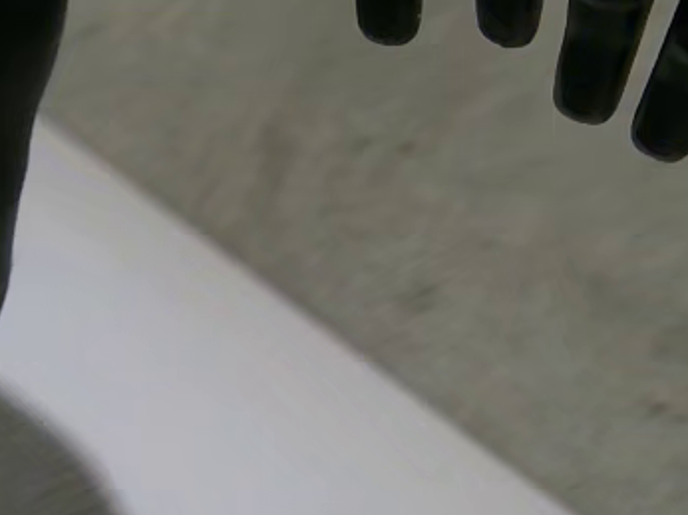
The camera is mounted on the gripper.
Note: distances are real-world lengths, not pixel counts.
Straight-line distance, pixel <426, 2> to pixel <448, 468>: 37 cm.
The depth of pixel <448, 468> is 56 cm.
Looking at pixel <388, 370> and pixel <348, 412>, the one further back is pixel <388, 370>.
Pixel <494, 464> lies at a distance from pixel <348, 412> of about 14 cm.
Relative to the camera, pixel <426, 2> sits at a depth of 64 cm.
